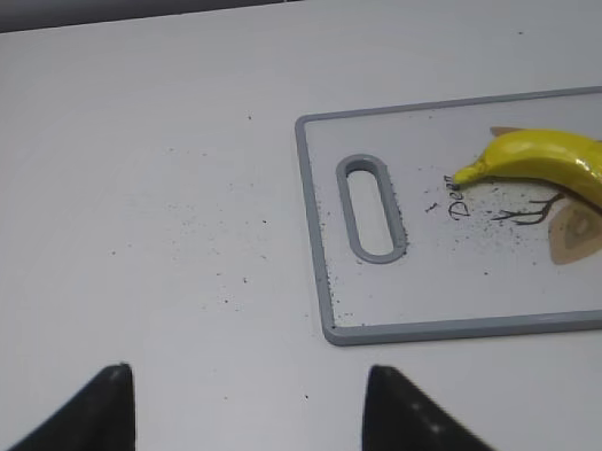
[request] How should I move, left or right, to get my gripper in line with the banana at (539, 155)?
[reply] right
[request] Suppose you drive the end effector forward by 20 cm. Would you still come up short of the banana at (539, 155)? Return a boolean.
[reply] true
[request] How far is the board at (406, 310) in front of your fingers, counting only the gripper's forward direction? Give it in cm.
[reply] 23.5 cm
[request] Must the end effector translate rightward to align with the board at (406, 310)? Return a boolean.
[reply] true
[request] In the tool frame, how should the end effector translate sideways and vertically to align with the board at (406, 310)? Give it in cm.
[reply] 10.7 cm right, 8.9 cm down
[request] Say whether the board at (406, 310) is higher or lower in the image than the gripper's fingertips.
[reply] higher
